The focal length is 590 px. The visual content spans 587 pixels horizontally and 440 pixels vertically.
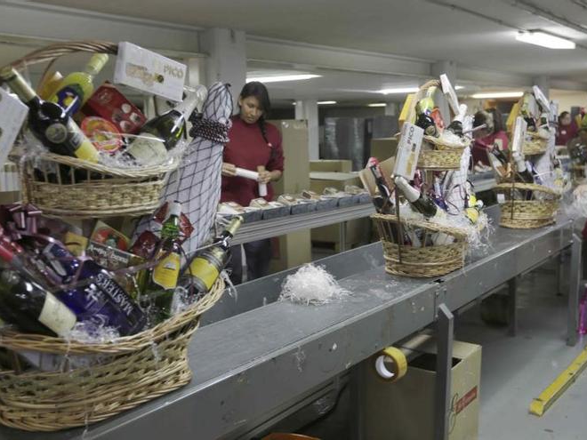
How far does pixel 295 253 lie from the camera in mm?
5227

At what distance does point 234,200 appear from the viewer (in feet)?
11.0

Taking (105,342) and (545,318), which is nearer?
(105,342)

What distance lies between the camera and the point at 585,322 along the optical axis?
3625 millimetres

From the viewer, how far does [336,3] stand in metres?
4.47

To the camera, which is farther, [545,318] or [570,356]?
[545,318]

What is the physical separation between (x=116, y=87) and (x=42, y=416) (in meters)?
0.60

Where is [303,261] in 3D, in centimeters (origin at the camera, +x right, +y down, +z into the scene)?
(10, 39, 542)

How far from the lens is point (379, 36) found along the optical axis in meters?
6.10

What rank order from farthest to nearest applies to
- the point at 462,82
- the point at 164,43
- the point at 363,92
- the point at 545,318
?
the point at 363,92 > the point at 462,82 > the point at 164,43 > the point at 545,318

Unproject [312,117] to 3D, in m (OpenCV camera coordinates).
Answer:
(0.42, -2.25, 12.85)

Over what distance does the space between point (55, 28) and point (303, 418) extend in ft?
11.2

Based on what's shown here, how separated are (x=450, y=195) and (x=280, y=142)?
5.25 feet

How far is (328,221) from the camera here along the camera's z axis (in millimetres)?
3665

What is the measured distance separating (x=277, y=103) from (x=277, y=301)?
12.9 metres

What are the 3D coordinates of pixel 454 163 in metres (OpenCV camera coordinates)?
(0.55, -0.19, 1.97)

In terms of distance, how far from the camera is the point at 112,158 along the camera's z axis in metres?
0.99

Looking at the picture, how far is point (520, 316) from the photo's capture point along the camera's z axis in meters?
3.97

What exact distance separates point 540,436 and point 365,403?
2.80 ft

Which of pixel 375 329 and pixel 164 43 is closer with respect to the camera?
pixel 375 329

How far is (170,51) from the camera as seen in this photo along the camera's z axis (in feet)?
17.1

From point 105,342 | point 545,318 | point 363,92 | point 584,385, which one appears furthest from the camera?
point 363,92

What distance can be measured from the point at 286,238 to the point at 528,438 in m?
2.97
